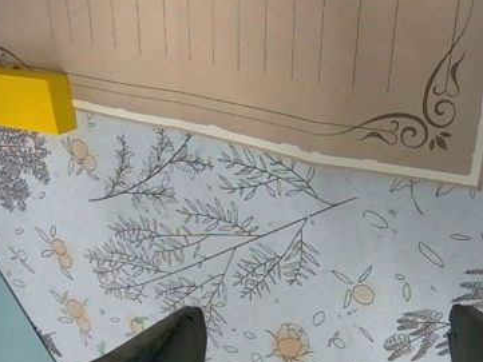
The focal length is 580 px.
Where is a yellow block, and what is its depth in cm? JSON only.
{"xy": [22, 98], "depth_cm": 25.5}
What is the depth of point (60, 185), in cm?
28.4
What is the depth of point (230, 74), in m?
0.222
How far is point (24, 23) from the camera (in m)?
0.253
